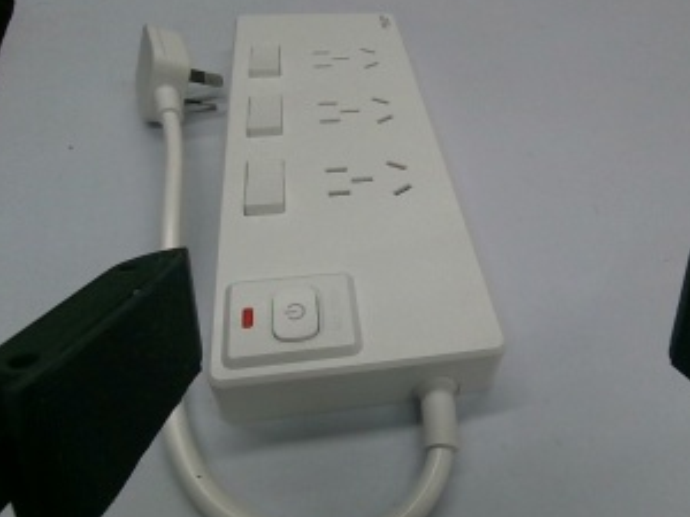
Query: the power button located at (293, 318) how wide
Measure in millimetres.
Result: 13mm
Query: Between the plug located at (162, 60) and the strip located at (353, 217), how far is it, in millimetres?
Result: 118mm
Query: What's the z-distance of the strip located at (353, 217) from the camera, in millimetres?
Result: 173mm
